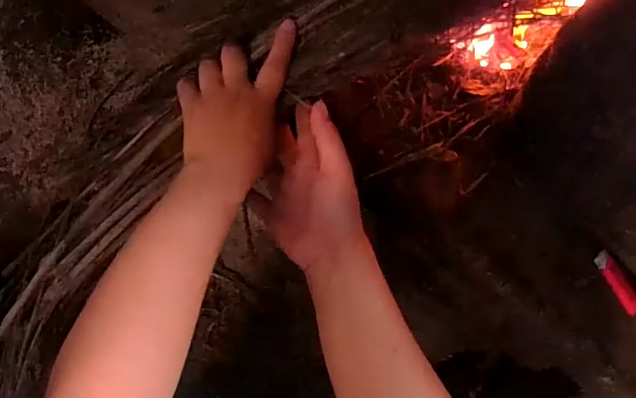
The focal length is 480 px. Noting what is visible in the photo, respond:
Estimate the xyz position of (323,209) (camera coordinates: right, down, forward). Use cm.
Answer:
(0.4, 0.7, 34.8)

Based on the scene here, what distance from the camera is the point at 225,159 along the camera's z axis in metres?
0.355

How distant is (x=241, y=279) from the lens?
781mm

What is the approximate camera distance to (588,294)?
1.377ft

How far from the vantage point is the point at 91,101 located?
2.208 feet

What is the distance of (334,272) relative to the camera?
34.0 centimetres

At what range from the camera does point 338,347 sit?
33.0cm

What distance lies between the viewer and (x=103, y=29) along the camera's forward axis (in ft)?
1.989

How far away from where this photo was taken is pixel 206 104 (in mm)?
378

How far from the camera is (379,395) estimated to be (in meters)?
0.304

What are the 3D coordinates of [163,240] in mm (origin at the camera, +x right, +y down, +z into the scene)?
(-94, 23, 279)
